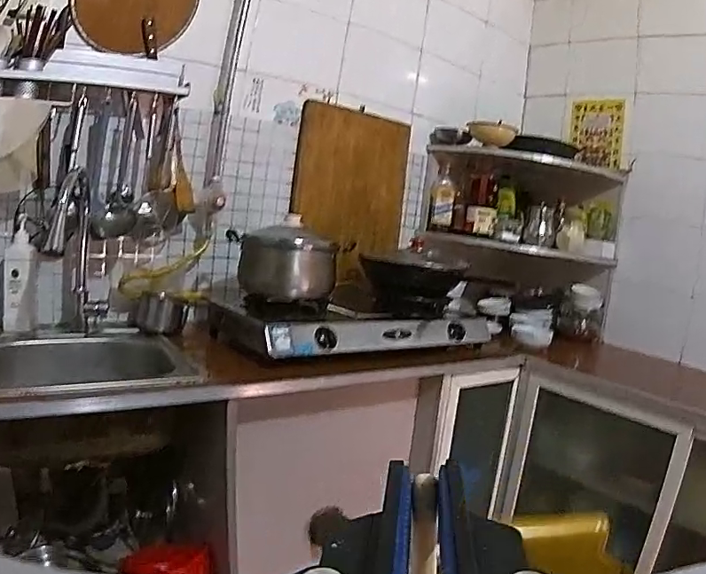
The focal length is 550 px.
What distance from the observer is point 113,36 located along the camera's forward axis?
4.122ft

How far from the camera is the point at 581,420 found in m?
1.40

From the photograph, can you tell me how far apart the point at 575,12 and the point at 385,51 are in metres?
0.93

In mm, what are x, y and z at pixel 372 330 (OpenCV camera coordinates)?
(47, 102, 1291)

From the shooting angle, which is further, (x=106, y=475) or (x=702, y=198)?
(x=702, y=198)

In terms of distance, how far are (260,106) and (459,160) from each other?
2.559 ft

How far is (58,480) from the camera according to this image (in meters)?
1.23

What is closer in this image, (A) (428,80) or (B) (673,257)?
(B) (673,257)

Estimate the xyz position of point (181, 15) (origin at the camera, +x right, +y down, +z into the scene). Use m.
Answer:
(-0.495, -0.761, 1.351)

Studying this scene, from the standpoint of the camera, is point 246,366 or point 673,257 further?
point 673,257

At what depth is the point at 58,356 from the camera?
41.85 inches

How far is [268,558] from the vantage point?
116.6cm

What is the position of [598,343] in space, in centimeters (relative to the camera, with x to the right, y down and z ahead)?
(89.2, 19.7, 185.4)

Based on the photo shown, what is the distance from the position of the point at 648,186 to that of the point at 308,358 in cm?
140.4

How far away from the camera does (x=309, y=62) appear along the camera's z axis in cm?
163.5

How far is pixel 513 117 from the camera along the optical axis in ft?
7.30

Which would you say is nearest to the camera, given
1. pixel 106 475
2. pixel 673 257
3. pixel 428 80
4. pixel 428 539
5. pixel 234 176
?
pixel 428 539

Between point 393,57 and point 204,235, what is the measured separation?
91.6 cm

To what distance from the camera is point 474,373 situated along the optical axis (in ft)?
4.70

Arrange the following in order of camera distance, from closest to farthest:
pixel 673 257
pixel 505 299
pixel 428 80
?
pixel 673 257 < pixel 428 80 < pixel 505 299

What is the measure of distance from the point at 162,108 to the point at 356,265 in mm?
787

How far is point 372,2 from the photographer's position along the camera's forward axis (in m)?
1.72

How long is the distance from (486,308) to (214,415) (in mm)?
1246
